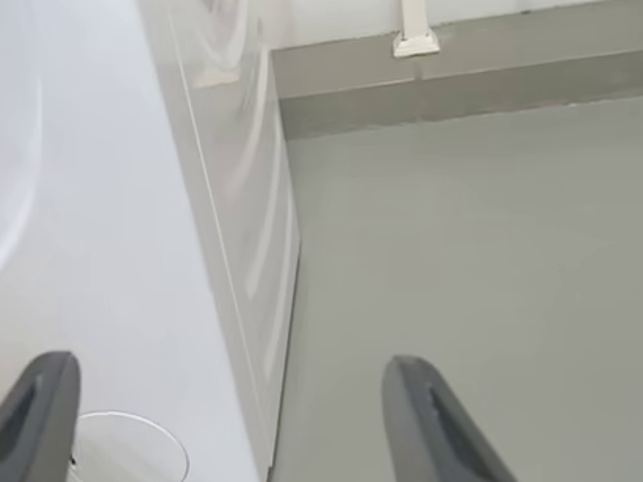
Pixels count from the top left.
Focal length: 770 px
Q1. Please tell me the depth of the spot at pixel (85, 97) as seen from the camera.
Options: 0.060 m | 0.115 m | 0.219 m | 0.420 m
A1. 0.420 m

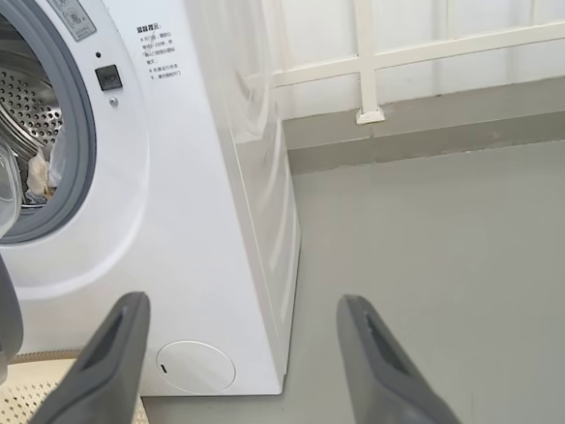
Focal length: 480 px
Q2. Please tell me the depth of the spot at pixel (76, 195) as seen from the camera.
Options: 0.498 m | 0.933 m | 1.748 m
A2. 0.498 m

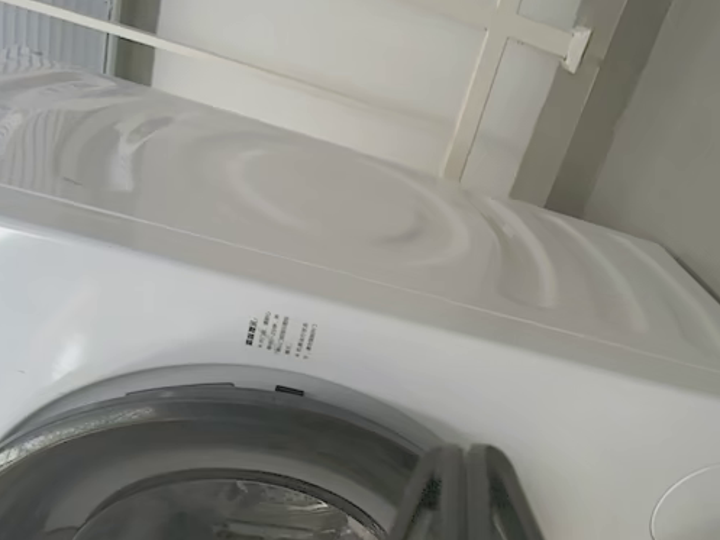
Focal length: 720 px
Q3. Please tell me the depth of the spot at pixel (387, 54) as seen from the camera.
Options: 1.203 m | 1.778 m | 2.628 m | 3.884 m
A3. 1.203 m

